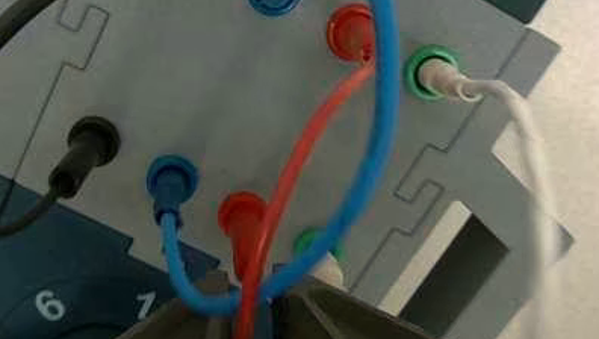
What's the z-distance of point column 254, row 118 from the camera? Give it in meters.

It's roughly 0.171 m from the lens.

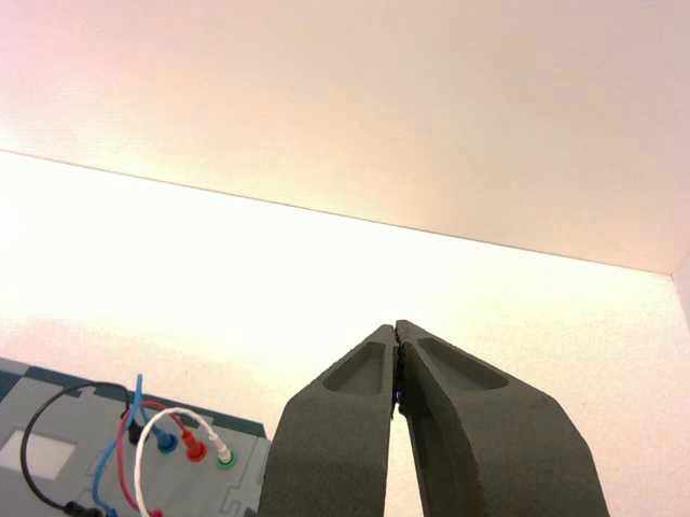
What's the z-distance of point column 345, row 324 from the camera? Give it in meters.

It's roughly 0.520 m from the lens.

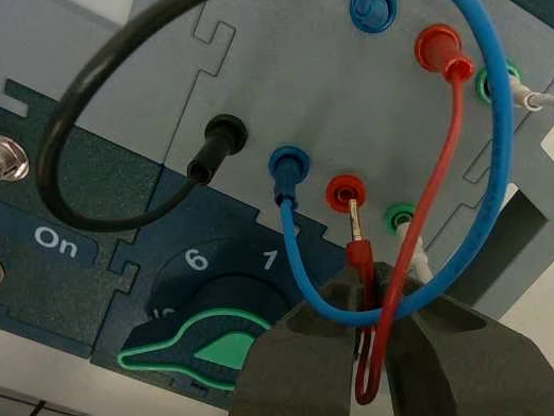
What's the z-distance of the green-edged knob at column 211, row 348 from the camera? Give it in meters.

It's roughly 0.176 m from the lens.

